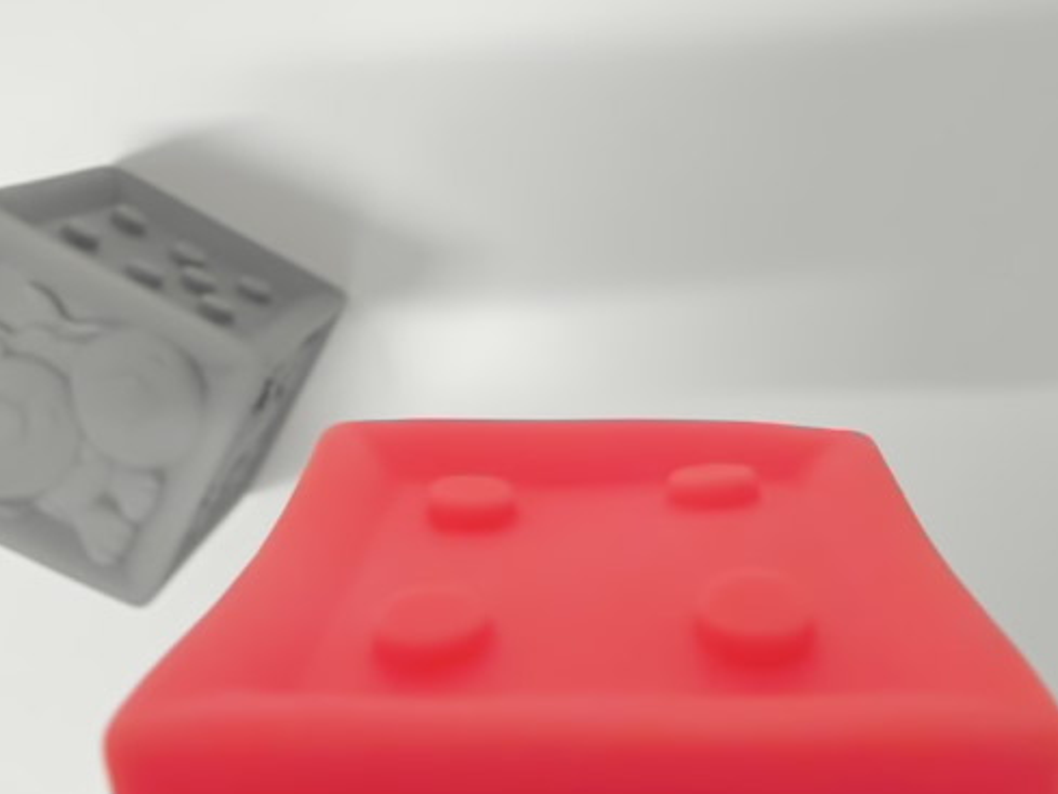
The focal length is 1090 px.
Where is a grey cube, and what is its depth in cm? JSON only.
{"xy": [117, 351], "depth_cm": 18.2}
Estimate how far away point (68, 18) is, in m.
0.213
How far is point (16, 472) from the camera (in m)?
0.189
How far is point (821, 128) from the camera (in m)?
0.219
